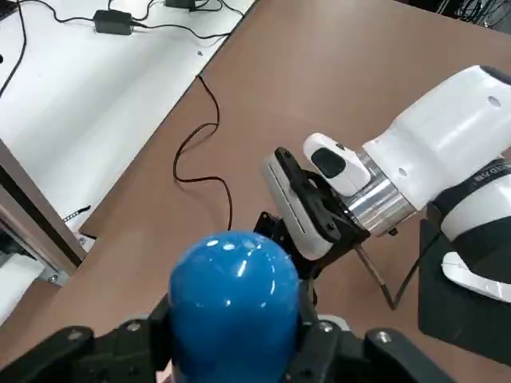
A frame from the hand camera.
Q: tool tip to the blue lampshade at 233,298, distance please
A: My estimate: 5.0 cm.
